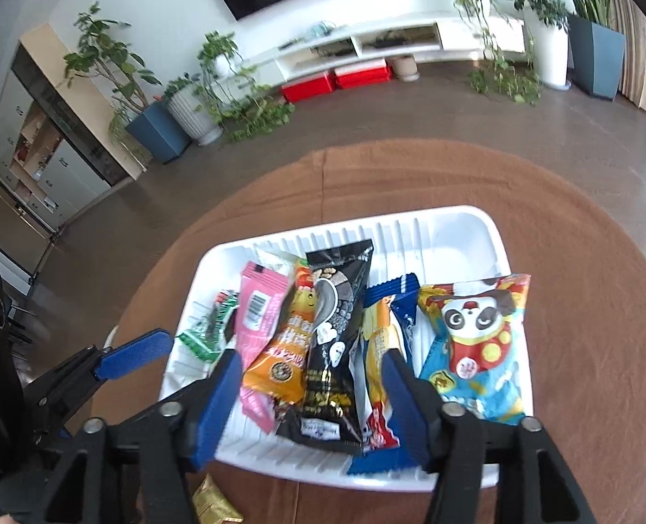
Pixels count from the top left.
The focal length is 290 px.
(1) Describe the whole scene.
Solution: A white plastic tray filled with colourful snack packets sits on a round table with a brown cover. Black gripper jaws with blue pads reach in from the bottom of the view. Behind the table are a grey-brown floor, potted plants and a low white cabinet.
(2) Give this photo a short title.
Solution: Gripper Over a Tray of Snacks
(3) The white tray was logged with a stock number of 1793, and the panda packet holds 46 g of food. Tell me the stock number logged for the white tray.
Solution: The white tray's stock number is 1793.
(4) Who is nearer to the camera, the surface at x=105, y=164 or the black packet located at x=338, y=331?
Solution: the black packet located at x=338, y=331
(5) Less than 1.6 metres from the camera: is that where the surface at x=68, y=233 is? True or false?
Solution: false
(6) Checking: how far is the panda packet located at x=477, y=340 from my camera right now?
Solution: 0.13 metres
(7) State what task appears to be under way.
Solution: The gripper seems to be sorting or picking up snack packets at a white tray.
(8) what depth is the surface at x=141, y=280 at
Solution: 1.30 metres
